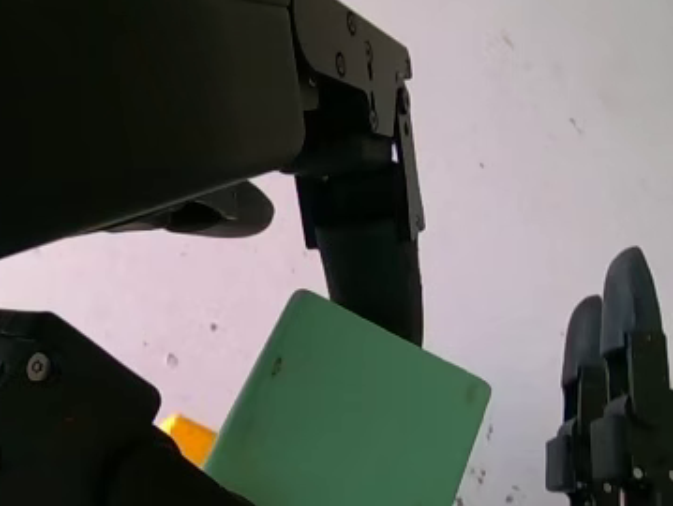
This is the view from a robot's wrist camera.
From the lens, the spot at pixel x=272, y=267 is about 35.4 cm away.
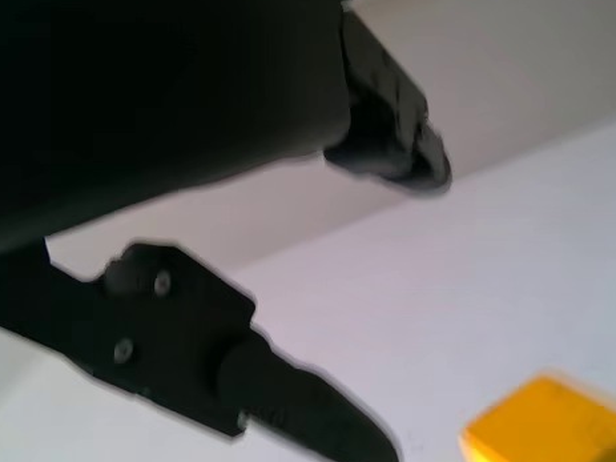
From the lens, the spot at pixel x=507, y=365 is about 30.3 cm away.
